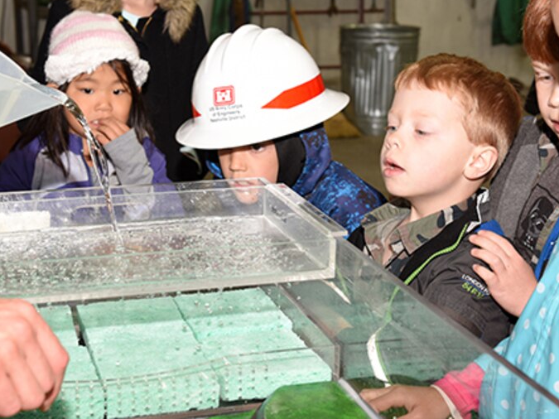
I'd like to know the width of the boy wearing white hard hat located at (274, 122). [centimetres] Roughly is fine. 29 centimetres wide.
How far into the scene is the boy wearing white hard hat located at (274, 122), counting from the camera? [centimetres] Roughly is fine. About 259 centimetres.
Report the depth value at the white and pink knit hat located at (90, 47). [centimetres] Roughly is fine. About 289 centimetres from the camera.
